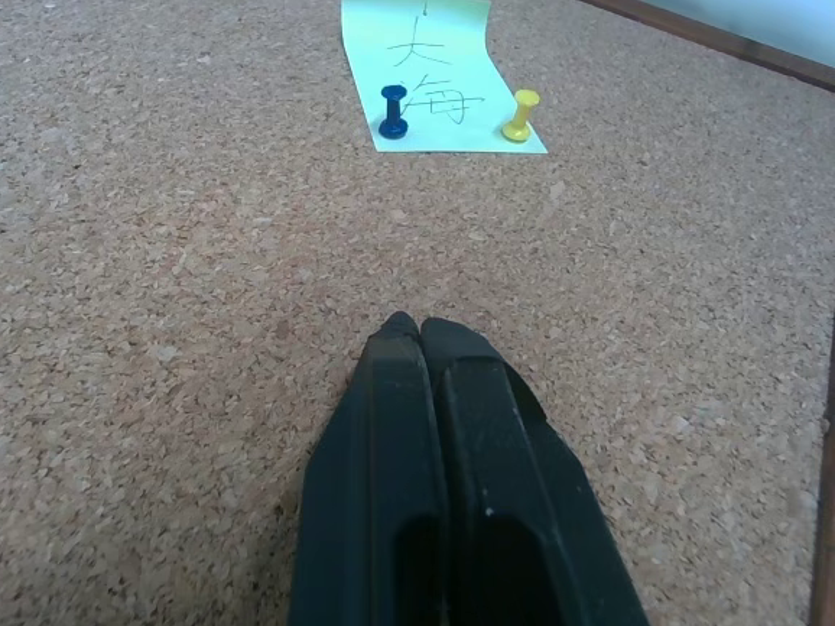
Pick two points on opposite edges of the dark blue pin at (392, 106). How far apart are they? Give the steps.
Physical size ≈ 1.4 cm
Opposite edges: (392, 86), (392, 138)
Apparent size = 138 - 86 = 52 px
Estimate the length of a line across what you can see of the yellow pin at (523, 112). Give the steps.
Physical size ≈ 1.5 cm
Opposite edges: (511, 140), (533, 89)
Apparent size = √((533 - 511)² + (140 - 89)²) = 56 px
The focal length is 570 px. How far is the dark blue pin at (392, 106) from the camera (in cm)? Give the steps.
Distance = focal length · physical size / apparent size = 570 · 1.4 / 52 = 15.3 cm
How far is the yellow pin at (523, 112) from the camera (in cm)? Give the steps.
Distance = focal length · physical size / apparent size = 570 · 1.5 / 56 = 15.3 cm
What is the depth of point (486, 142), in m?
0.163
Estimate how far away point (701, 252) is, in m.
0.143
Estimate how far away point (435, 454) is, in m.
0.065
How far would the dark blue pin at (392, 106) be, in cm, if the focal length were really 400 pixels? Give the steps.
Distance = focal length · physical size / apparent size = 400 · 1.4 / 52 = 10.8 cm
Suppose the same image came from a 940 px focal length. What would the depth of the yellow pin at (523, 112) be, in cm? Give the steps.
Distance = focal length · physical size / apparent size = 940 · 1.5 / 56 = 25.2 cm
